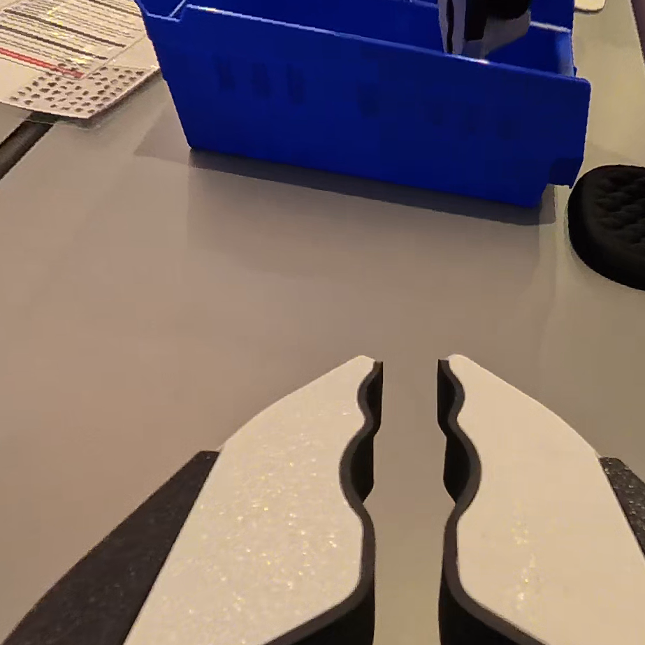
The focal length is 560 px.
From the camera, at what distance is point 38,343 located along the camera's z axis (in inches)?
13.37

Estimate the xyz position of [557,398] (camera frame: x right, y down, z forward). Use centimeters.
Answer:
(13.9, 4.5, 30.4)

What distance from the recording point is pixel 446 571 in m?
0.069

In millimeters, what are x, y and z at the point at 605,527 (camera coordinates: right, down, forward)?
(42, 30, 72)

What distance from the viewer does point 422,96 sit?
14.72 inches

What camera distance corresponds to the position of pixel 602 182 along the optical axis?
0.411 m

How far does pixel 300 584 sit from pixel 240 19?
0.368 meters

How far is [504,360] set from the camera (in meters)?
0.324

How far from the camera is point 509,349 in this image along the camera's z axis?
32.9 cm

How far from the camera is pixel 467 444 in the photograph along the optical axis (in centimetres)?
9.3

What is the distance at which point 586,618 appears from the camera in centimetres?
6.0

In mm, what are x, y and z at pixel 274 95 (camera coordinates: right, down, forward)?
(-24, -145, 406)

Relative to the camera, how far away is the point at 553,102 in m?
0.351

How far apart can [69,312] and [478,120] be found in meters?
0.276
